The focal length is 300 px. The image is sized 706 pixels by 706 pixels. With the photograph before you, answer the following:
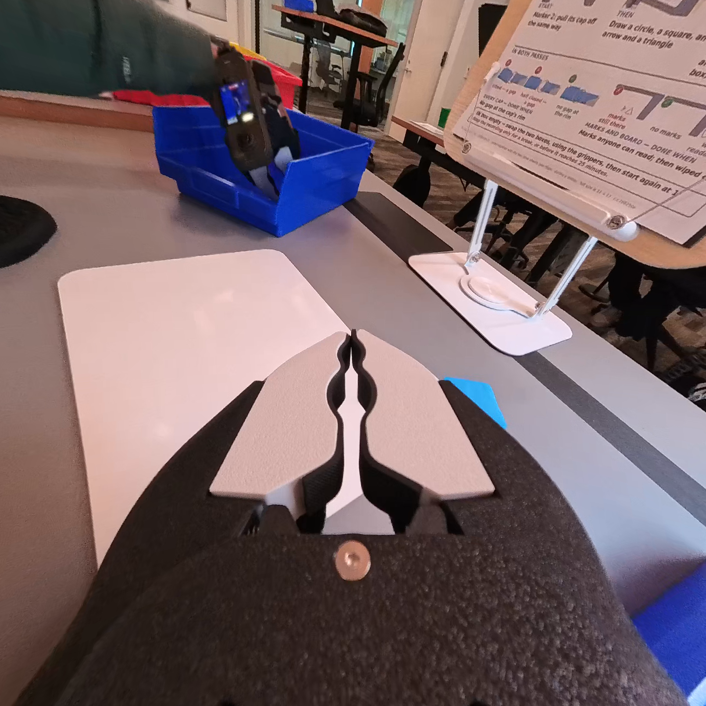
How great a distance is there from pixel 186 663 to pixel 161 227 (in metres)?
0.457

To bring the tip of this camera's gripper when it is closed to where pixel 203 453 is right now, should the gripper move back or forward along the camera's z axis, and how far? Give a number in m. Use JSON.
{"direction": "back", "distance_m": 0.072}

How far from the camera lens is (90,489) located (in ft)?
0.572

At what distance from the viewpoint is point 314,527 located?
0.610 ft

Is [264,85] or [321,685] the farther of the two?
[264,85]

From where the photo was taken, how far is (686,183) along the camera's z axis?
0.238 metres

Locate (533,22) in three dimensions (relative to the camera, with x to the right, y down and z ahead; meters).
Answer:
(0.193, -0.353, 0.317)

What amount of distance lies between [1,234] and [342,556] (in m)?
0.432

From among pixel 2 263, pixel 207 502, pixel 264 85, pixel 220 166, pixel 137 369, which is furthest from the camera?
pixel 220 166

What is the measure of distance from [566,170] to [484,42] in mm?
1965

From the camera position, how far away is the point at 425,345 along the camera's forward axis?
33.7 centimetres

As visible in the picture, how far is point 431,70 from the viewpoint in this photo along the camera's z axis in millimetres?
4398

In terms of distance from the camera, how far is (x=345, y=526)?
0.191 meters

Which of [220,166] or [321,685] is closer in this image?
[321,685]

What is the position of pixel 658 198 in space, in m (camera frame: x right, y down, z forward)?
(0.256, -0.130, 0.249)

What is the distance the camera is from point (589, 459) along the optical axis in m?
0.275

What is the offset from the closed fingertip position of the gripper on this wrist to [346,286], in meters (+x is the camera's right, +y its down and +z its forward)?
(-0.008, -0.077, 0.238)

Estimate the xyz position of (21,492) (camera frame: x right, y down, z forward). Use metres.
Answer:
(-0.187, 0.079, 0.167)

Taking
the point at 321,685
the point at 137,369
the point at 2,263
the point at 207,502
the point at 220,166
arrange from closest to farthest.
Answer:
the point at 321,685 → the point at 207,502 → the point at 137,369 → the point at 2,263 → the point at 220,166

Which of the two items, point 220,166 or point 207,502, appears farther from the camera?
point 220,166

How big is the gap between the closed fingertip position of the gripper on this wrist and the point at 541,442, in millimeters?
239

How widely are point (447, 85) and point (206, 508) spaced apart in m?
5.818

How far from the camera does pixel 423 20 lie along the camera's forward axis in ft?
14.086

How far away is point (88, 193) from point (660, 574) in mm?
717

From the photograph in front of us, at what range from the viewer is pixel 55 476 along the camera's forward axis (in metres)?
0.175

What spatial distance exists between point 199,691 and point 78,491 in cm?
19.9

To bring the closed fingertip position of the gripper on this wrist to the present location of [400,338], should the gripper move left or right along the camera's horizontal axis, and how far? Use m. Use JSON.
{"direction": "right", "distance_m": 0.055}
